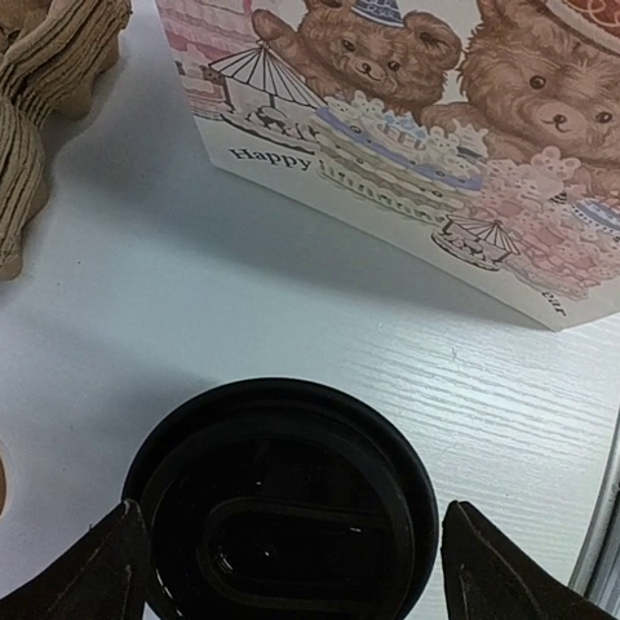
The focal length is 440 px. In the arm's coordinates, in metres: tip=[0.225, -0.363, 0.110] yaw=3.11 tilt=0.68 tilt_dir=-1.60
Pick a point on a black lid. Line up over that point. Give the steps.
Black lid: at (286, 497)
Spot straight below the gripper: (298, 513)
Gap right in the picture ≈ -0.003 m
Gap up in the picture ≈ 0.004 m
Picture right, in the arm's axes = (cos(yaw), sin(yaw)) = (cos(3.11), sin(3.11)) = (-1.000, 0.032)
Picture up, in the arm's axes = (-sin(yaw), cos(yaw)) = (-0.032, -1.000)
Move = gap right * picture right + gap up * picture up = -0.003 * (-1.000, 0.032) + 0.004 * (-0.032, -1.000) = (0.003, -0.004) m
Target = tip + move = (0.225, -0.363) + (0.003, -0.004) = (0.228, -0.367) m
Length of the move = sqrt(0.003^2 + (-0.004)^2) = 0.005 m
Lined up to begin with (within 0.02 m)? 0.005 < 0.02, so yes
